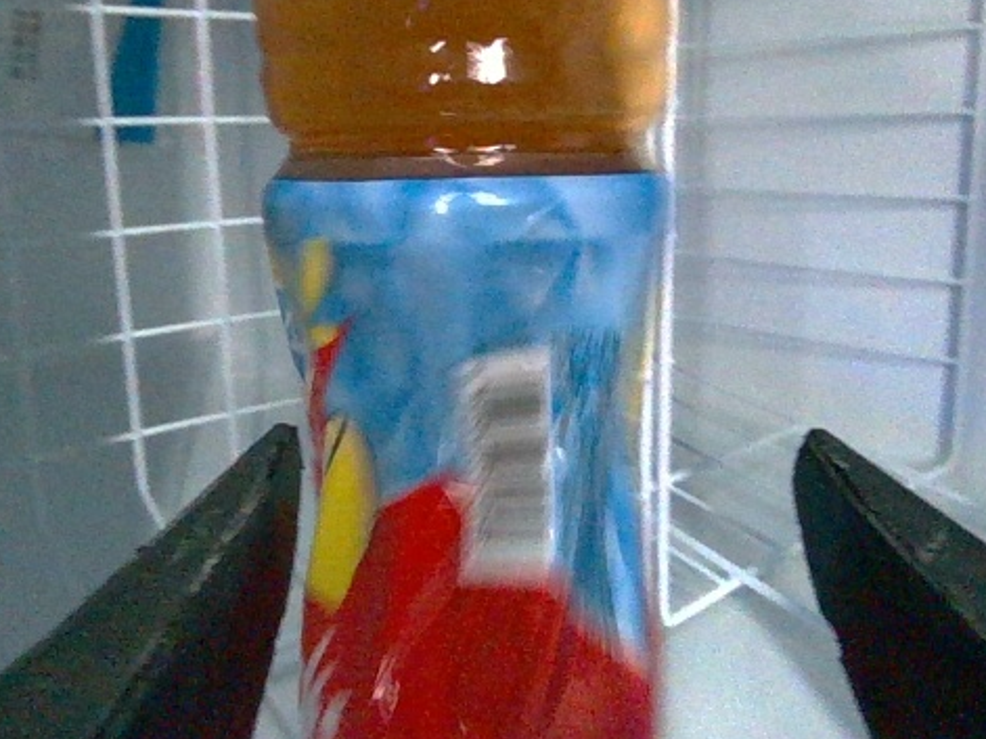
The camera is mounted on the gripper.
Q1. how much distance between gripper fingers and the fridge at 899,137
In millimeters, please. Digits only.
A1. 312

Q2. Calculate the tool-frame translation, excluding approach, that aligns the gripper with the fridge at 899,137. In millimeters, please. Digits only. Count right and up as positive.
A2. (170, -56)

